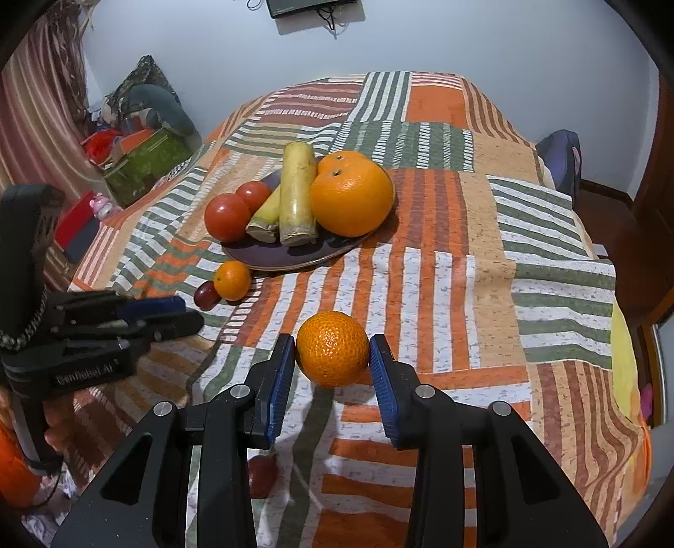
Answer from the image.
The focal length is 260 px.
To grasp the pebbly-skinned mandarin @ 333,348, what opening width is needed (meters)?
My estimate is 0.031 meters.

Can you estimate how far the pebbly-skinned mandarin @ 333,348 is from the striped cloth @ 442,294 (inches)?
Estimated: 4.3 inches.

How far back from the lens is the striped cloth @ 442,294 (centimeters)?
The camera is 17.6 centimeters from the striped cloth @ 442,294.

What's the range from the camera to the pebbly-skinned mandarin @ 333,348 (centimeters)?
I'd say 10.4 centimeters.

